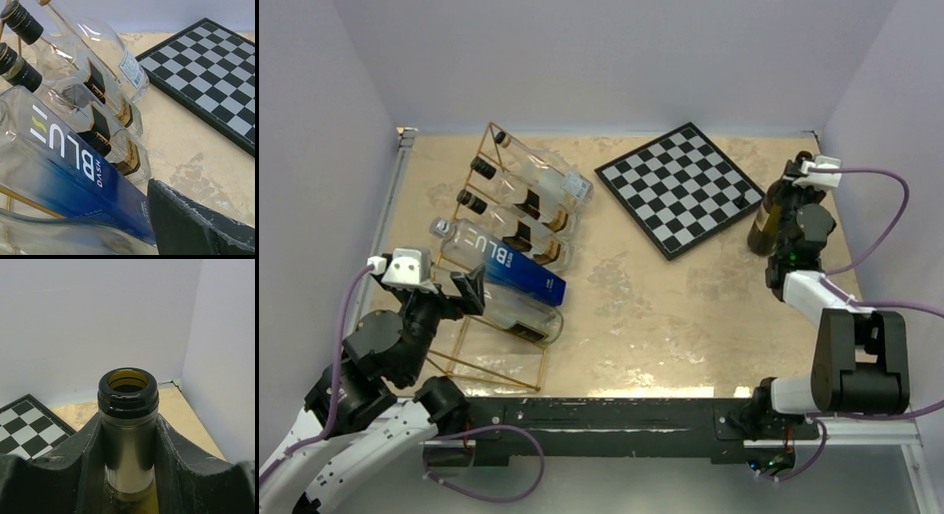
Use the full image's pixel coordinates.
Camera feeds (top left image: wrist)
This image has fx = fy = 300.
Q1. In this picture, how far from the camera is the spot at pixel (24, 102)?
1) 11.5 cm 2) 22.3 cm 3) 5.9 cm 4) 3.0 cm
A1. 2)

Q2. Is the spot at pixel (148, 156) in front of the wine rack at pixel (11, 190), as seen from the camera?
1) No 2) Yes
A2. 1)

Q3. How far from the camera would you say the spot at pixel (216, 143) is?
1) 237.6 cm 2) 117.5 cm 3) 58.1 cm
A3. 3)

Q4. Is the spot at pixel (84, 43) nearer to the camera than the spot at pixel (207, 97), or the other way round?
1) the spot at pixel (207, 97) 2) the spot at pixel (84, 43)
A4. 2)

